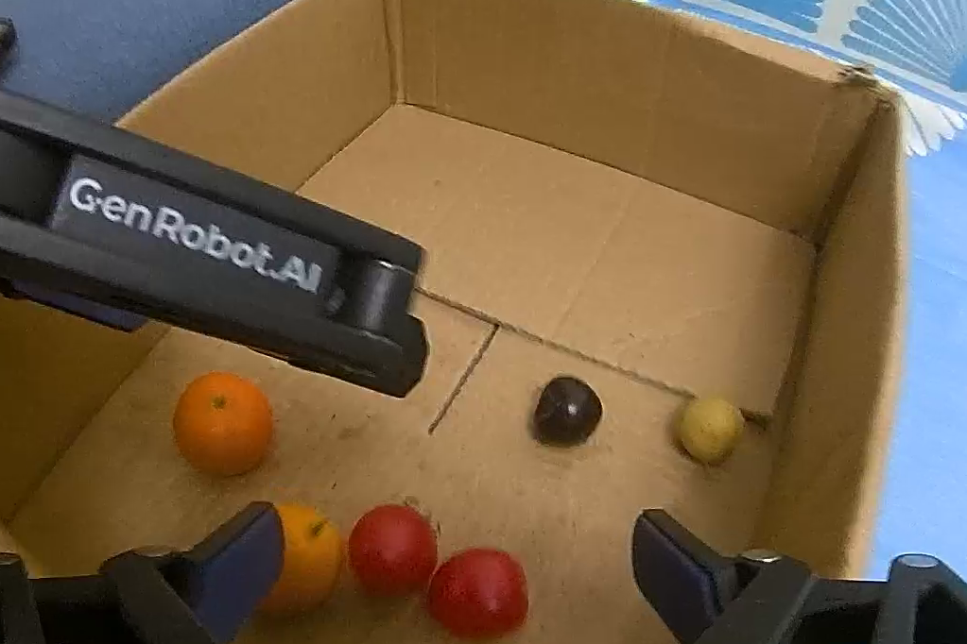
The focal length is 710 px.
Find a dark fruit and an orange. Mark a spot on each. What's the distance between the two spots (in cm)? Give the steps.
Dark fruit: pixel (568, 408), depth ~ 26.0 cm
Orange: pixel (221, 421), depth ~ 24.4 cm
Gap in the image plane ~ 12.6 cm
Depth gap = 26.0 - 24.4 = 1.6 cm
Straight-line distance = sqrt(gap in the image plane**2 + depth gap**2) = sqrt(12.6**2 + 1.6**2) = 12.7 cm
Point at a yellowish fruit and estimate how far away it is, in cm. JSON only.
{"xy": [710, 426], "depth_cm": 25.2}
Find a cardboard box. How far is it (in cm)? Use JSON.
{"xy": [663, 208], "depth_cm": 35.4}
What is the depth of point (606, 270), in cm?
32.7
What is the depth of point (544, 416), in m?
0.266
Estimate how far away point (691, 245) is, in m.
0.336
